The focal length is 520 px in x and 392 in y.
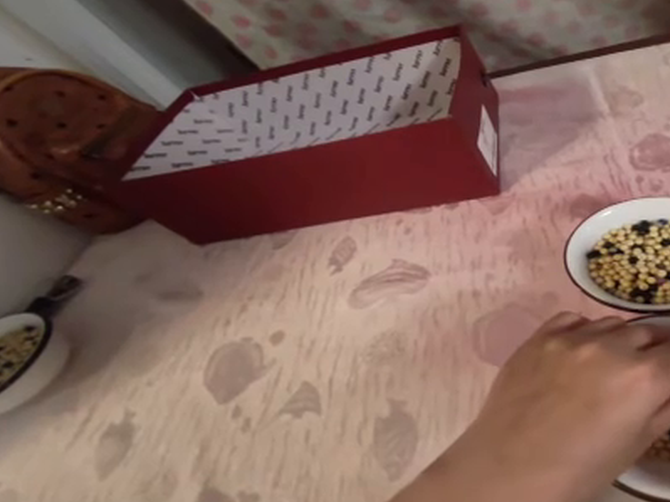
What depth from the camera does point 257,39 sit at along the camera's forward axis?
2.531 feet

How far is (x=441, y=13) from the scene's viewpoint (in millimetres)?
662

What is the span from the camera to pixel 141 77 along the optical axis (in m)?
0.753

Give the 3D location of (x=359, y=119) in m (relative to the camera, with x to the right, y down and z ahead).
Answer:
(0.028, -0.204, 0.624)

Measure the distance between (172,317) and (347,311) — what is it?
0.570 feet

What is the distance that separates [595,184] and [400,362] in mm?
238

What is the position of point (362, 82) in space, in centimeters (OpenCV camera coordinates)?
(2.8, -24.2, 57.2)

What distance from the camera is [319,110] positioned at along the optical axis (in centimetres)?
62.8

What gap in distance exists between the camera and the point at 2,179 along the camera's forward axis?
0.632m

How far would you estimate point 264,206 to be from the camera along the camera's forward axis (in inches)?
20.76

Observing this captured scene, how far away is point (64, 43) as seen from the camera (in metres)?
0.725

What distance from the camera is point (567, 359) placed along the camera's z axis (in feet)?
0.710

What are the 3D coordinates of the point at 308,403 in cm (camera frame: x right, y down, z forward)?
(-1.2, 13.6, 39.9)

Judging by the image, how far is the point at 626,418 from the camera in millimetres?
194
